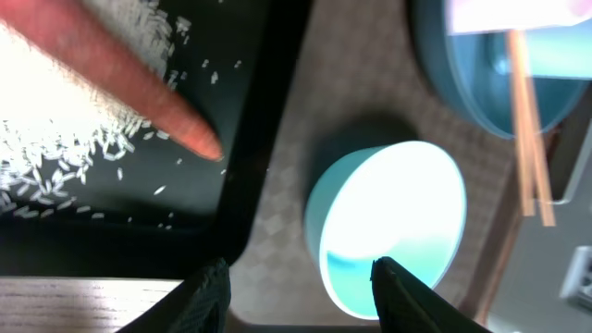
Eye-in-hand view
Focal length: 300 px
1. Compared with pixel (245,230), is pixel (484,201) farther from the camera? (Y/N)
Y
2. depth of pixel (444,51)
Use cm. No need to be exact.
around 19 centimeters
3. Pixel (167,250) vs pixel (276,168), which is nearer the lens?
pixel (167,250)
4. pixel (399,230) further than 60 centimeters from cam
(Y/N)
N
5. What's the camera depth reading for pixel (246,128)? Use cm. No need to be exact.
around 18 centimeters
